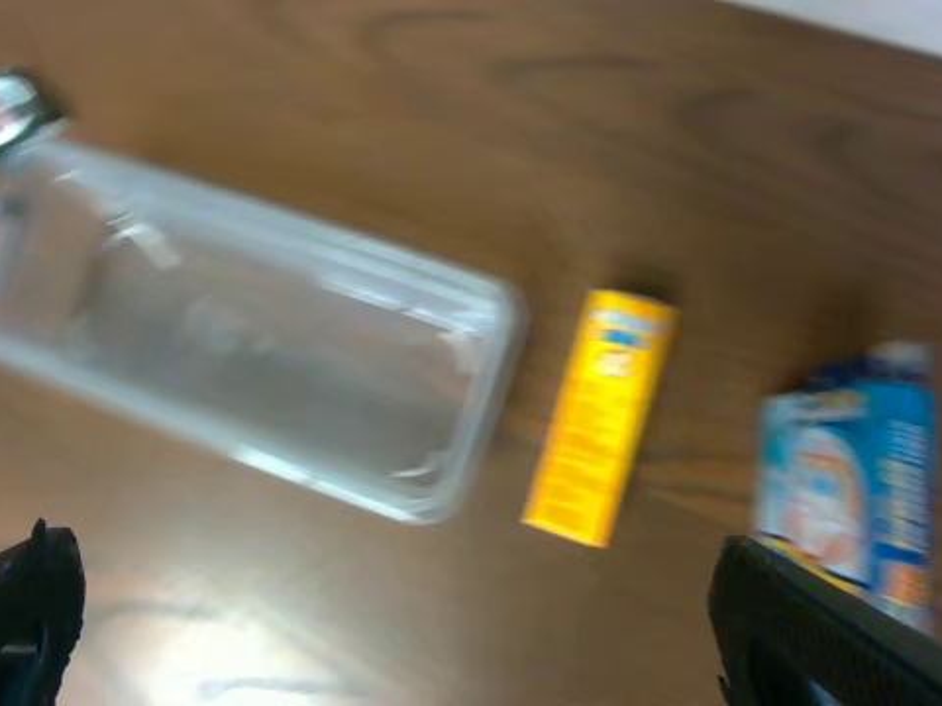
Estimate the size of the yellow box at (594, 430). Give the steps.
True size ≈ 14.3 cm
Opposite edges: (563, 537), (635, 294)
Size in pixels = √((635 - 563)² + (537 - 294)²) = 253 px
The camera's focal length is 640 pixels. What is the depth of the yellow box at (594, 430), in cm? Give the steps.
Depth = focal length × true size / size in pixels = 640 × 14.3 / 253 = 36.2 cm
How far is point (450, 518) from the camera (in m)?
0.41
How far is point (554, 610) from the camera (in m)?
0.39
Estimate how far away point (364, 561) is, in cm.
41.2
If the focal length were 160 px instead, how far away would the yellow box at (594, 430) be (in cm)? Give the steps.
Depth = focal length × true size / size in pixels = 160 × 14.3 / 253 = 9.0 cm
